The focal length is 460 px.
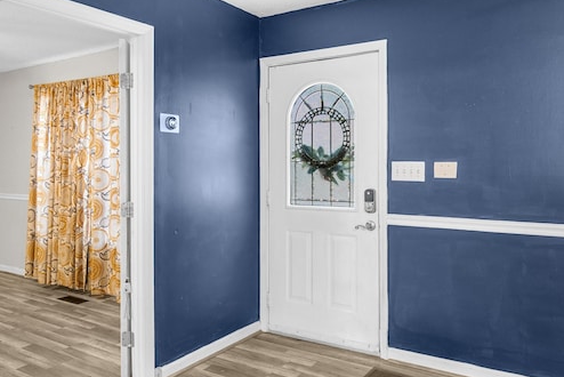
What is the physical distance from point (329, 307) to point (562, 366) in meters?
1.52

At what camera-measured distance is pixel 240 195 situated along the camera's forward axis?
358 cm

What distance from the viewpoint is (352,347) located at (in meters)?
3.34

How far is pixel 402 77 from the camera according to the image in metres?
3.09

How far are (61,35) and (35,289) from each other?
8.90ft

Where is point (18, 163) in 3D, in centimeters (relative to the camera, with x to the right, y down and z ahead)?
(-325, -31, 583)

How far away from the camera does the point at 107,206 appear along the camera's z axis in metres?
4.76

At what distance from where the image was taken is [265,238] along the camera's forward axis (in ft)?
12.3

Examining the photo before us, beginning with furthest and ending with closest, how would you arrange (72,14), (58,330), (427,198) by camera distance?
(58,330)
(427,198)
(72,14)

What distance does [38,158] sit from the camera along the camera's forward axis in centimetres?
541

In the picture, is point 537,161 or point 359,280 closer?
point 537,161

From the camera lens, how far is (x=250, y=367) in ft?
10.1

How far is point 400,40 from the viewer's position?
310 centimetres

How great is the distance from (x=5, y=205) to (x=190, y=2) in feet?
14.2

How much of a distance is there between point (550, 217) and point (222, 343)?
2.36 meters

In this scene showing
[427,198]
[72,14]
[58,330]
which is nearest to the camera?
[72,14]

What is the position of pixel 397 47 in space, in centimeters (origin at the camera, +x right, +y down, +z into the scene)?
(80, -97, 311)

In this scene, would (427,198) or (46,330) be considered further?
(46,330)

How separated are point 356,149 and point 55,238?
146 inches

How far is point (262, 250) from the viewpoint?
12.3ft

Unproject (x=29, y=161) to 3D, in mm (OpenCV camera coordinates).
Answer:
(-3064, -328, 5707)

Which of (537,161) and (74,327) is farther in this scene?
(74,327)

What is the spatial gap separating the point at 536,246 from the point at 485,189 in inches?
17.3
